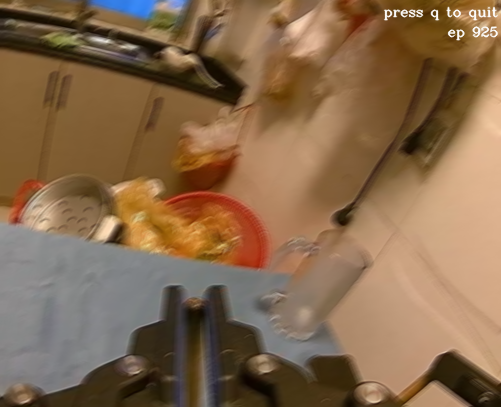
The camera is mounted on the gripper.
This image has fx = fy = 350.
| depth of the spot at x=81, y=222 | 732 mm. |
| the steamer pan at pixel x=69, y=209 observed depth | 762 mm. |
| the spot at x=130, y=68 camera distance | 1172 mm. |
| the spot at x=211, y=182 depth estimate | 1332 mm. |
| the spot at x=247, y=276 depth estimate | 553 mm. |
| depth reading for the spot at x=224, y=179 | 1348 mm. |
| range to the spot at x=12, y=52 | 968 mm. |
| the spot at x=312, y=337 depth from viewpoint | 501 mm. |
